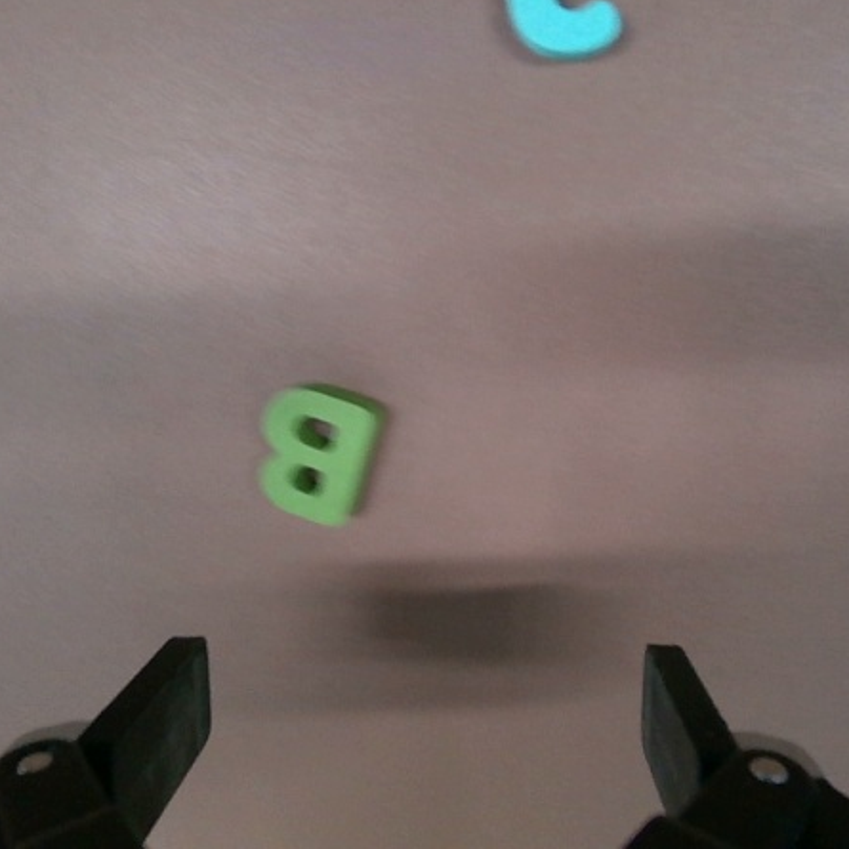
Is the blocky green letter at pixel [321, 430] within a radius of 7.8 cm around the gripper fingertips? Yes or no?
yes
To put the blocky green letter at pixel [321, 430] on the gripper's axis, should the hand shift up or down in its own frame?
up
